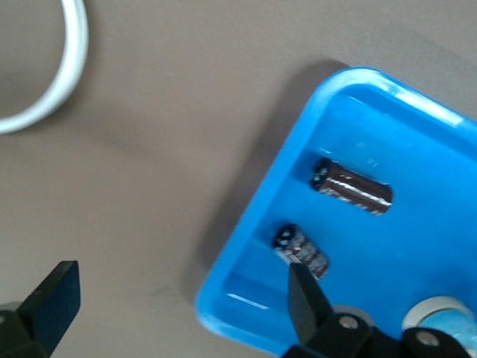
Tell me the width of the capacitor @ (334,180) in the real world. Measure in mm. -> Around 24 mm.
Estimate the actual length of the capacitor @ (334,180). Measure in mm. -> Around 66 mm.
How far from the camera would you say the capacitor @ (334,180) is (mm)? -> Around 279 mm.
